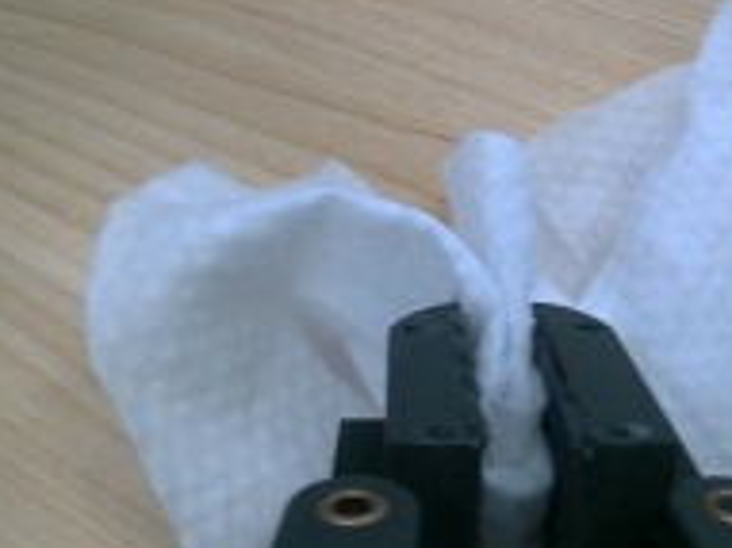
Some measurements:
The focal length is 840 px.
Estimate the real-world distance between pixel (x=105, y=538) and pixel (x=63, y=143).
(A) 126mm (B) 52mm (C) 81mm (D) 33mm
C
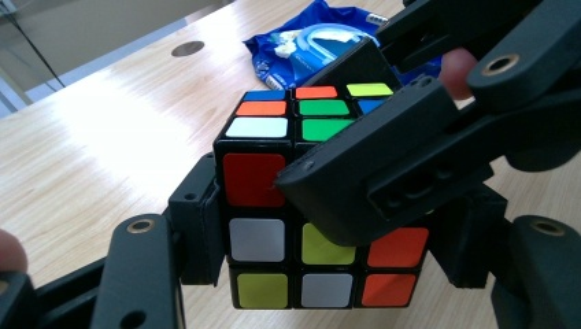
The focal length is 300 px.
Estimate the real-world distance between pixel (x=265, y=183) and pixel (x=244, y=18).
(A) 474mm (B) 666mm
A
